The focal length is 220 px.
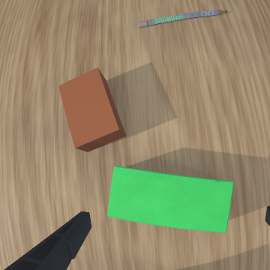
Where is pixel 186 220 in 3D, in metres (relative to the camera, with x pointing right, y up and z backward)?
(0.036, -0.061, -0.145)

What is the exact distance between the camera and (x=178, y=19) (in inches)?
8.25

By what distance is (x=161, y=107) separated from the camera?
198 mm

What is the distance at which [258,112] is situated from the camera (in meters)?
0.18

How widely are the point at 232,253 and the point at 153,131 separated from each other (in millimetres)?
134

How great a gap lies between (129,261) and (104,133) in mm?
118

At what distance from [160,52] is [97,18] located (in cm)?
9.3

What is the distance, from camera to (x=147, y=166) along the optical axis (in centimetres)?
19.0

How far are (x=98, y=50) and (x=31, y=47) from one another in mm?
97

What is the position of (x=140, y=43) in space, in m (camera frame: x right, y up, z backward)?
(0.004, 0.097, -0.215)

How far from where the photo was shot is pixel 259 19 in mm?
200

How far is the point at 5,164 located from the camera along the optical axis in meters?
0.22

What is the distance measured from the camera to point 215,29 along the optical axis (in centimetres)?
20.5

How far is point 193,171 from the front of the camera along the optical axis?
0.599 ft

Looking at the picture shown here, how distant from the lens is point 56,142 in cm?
20.9

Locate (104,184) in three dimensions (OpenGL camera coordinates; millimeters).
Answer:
(-28, -45, -193)
